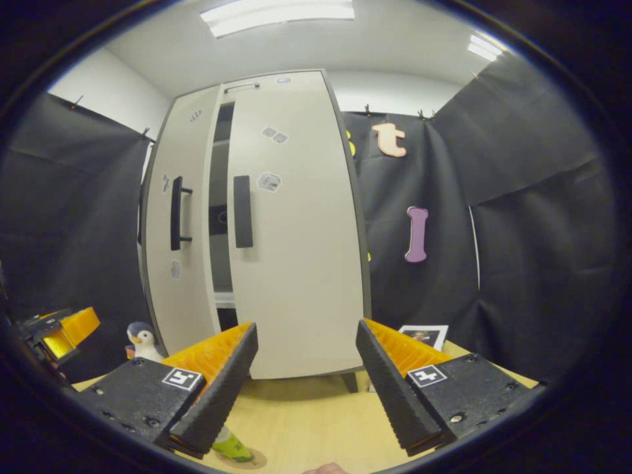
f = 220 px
Question: What's the distance from my viewpoint to the cabinet @ (x=299, y=263) (cm)? Reply in plain English.
Answer: I'd say 39.7 centimeters.

Question: The card @ (x=424, y=336) — depth (cm)? Reply in plain English.
Answer: 52.3 centimeters or so.

Question: Quick one: the point at (x=382, y=214) nearer the lens than the point at (x=300, y=161)? Answer yes or no.
Answer: No

Question: The point at (x=168, y=285): less than 60 centimeters from camera? Answer yes or no.
Answer: Yes

Question: In terms of distance from the camera, by what margin does the point at (x=436, y=208) exceed the point at (x=300, y=145) (cm)? Reply in plain English.
Answer: About 51.2 centimeters.

